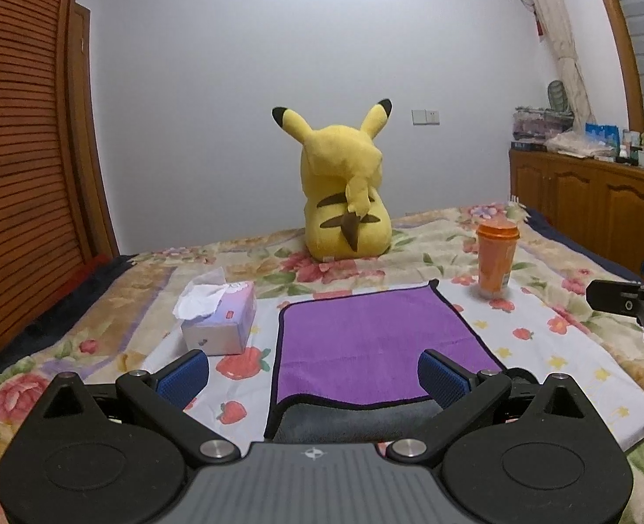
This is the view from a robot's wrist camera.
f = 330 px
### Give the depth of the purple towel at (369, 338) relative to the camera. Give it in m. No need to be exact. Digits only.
0.47

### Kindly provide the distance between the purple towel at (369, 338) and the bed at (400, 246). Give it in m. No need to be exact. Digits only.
0.50

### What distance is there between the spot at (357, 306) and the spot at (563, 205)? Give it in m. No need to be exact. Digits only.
1.52

